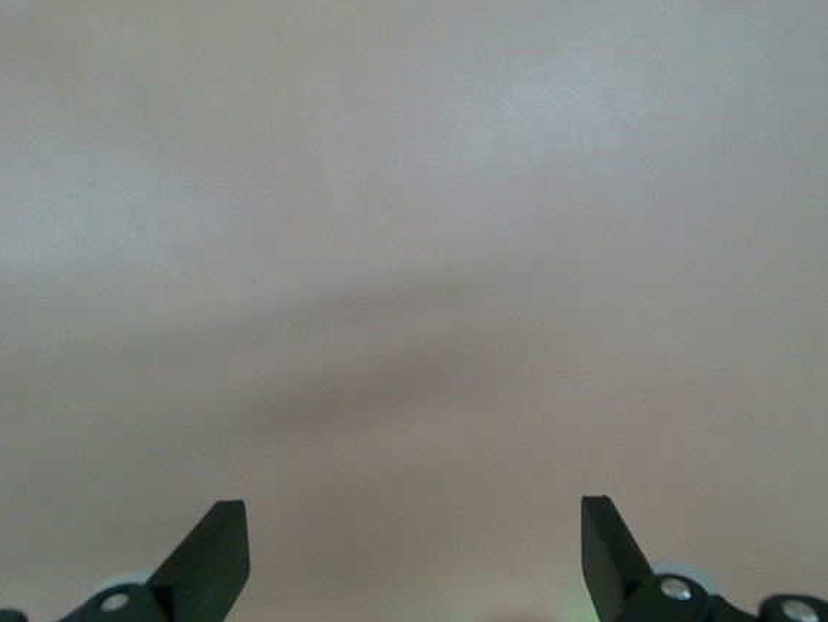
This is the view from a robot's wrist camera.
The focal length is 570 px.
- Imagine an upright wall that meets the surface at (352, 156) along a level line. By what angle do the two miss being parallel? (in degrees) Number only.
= 90
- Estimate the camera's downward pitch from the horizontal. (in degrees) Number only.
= 76
